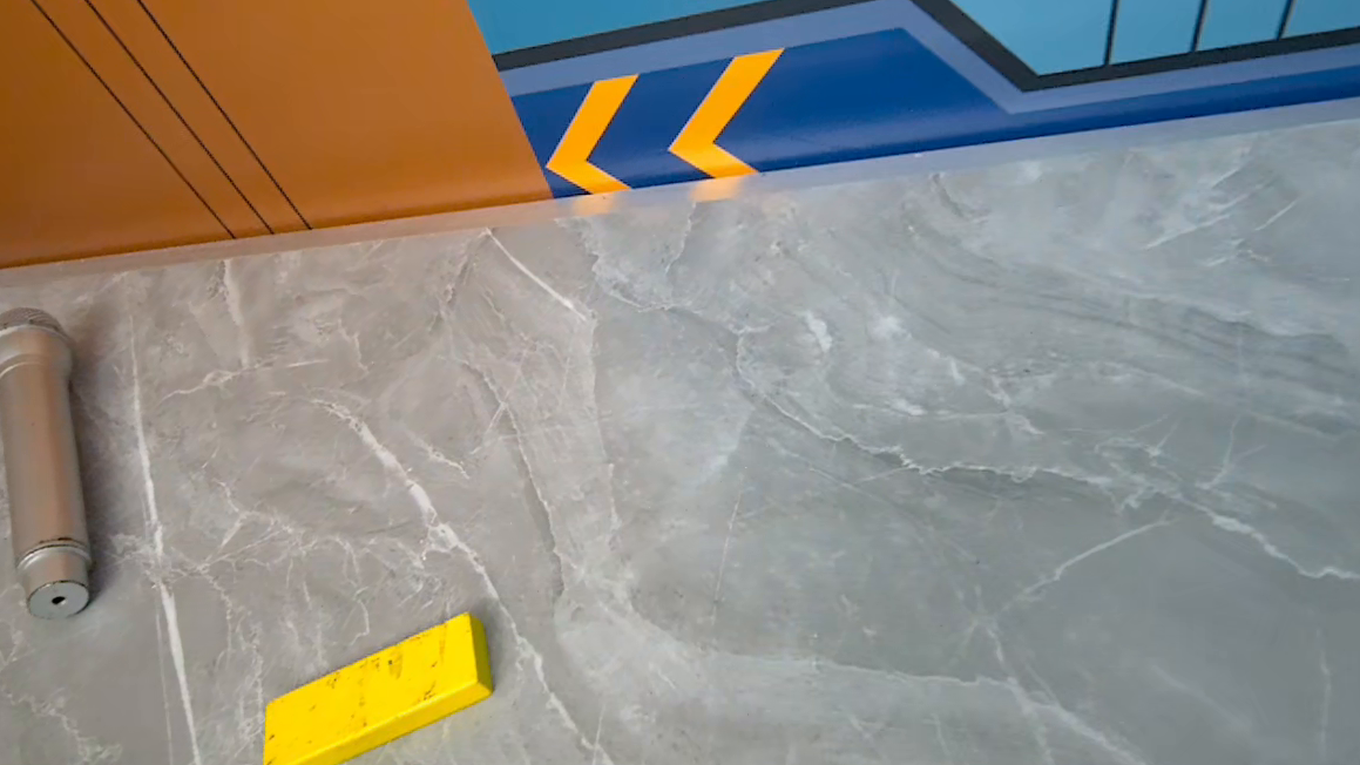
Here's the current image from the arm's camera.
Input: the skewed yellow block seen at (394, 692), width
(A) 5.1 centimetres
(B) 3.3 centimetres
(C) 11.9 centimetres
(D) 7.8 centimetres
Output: B
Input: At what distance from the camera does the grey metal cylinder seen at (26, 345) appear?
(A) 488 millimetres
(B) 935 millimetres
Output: A
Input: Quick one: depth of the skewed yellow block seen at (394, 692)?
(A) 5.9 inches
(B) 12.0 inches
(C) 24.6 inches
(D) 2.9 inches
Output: B
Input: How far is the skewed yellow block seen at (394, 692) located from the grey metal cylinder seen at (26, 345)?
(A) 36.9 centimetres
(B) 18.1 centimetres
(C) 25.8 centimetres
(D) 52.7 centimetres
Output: A
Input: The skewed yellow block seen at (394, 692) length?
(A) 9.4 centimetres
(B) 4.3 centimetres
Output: A
